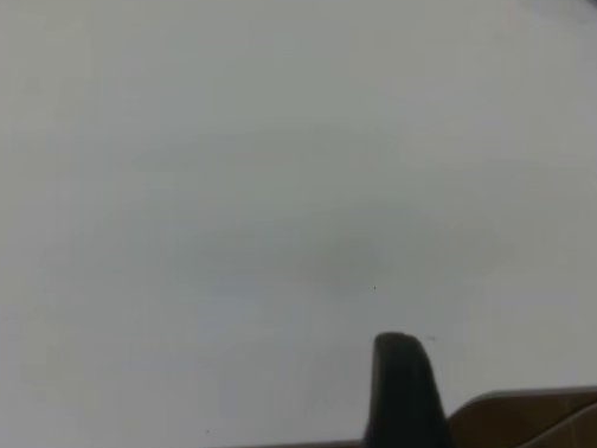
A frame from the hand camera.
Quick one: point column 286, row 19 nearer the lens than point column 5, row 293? No
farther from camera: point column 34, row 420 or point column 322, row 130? Point column 322, row 130
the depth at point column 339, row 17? 58.8 centimeters
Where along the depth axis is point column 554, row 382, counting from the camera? 47.0 centimeters
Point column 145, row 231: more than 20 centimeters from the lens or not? Yes
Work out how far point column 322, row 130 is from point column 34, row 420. 28.3 centimeters
